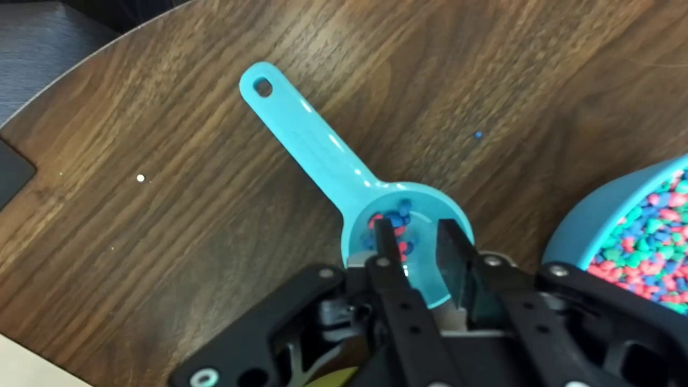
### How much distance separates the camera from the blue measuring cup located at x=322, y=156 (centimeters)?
19.7

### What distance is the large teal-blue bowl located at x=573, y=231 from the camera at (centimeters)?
18.8

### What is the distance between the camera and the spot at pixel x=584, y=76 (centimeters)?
20.8

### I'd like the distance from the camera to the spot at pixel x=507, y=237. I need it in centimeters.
22.7

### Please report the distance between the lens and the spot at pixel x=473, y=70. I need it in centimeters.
20.6

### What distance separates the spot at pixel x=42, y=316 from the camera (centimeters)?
21.7

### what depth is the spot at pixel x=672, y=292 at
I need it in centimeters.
22.5

